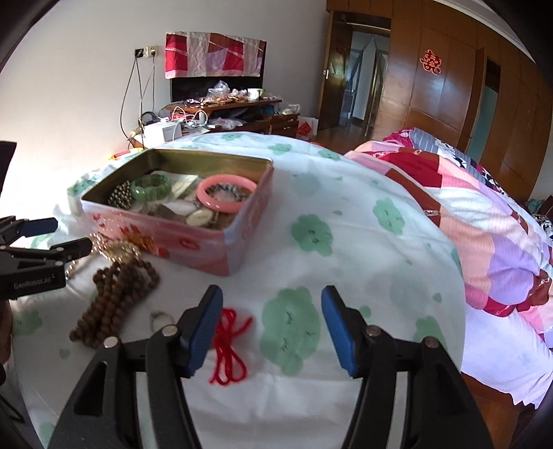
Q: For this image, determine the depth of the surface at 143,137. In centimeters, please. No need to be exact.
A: roughly 104 cm
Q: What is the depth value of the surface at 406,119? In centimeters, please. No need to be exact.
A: roughly 201 cm
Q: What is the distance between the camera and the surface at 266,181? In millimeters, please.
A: roughly 221 mm
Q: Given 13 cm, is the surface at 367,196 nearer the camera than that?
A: no
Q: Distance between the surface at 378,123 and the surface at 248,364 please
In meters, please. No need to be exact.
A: roughly 3.15 m
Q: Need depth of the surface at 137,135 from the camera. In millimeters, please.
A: roughly 1099 mm
